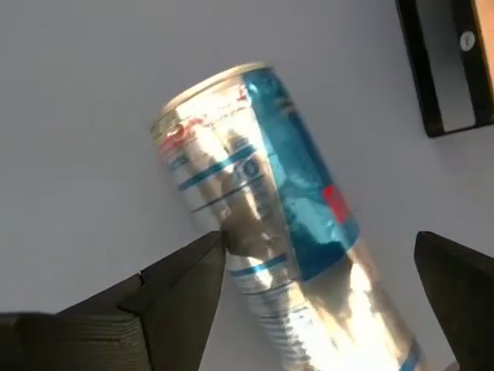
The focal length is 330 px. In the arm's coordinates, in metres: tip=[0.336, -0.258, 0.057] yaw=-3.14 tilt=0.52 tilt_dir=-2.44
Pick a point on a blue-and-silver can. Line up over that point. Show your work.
Blue-and-silver can: at (266, 196)
Where the gripper would land: (320, 245)
Gap right in the image ≈ -0.017 m
Gap up in the image ≈ 0.016 m
Image right, in the arm's axes = (cos(yaw), sin(yaw)) = (cos(-3.14), sin(-3.14)) = (-1.000, -0.002)
Image up, in the arm's axes = (-sin(yaw), cos(yaw)) = (0.002, -1.000)
Move = gap right × image right + gap up × image up = -0.017 × (-1.000, -0.002) + 0.016 × (0.002, -1.000) = (0.017, -0.016) m
New position = tip + move = (0.336, -0.258) + (0.017, -0.016) = (0.353, -0.274) m
Length of the move = √(0.017² + (-0.016)²) = 0.023 m
Already lined up (within 0.02 m)? 0.023 ≥ 0.02, so no
